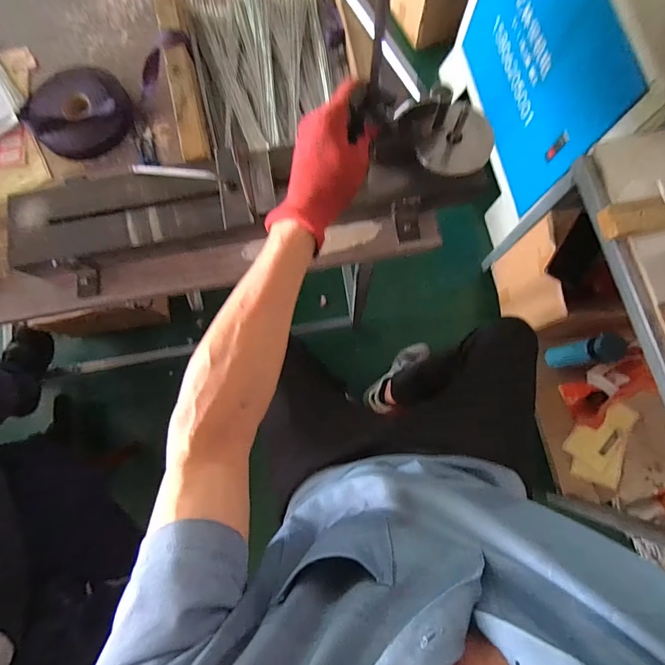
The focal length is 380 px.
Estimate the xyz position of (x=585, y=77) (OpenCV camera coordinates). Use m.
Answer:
(0.487, -0.491, 0.722)

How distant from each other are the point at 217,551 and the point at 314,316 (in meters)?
0.92

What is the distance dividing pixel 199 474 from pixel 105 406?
1.21m

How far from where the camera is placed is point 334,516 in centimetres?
36.0

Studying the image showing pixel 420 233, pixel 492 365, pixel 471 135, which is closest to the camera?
pixel 471 135

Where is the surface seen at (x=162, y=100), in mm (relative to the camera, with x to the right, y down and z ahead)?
(-238, -324, 526)

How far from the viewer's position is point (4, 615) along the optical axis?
586 millimetres

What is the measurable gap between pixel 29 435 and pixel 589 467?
1.47 m

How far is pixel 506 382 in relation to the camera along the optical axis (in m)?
0.68

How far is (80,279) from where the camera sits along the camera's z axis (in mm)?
492

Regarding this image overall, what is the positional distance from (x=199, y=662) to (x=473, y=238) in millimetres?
1159

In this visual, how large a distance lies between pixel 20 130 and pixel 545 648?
2.557 ft

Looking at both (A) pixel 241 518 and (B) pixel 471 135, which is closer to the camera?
(A) pixel 241 518

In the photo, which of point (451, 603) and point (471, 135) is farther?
point (471, 135)

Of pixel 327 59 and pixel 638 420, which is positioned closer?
pixel 327 59

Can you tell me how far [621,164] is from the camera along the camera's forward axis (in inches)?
26.56

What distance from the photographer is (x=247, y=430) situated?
0.33m

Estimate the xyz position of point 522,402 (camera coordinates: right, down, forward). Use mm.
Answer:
(341, 126, 674)

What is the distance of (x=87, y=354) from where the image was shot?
1.21 metres

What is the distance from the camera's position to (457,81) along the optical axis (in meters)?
1.17

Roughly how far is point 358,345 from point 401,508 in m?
0.69

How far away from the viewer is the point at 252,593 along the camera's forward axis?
241 mm

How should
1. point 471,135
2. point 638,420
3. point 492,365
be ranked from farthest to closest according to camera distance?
point 638,420 → point 492,365 → point 471,135
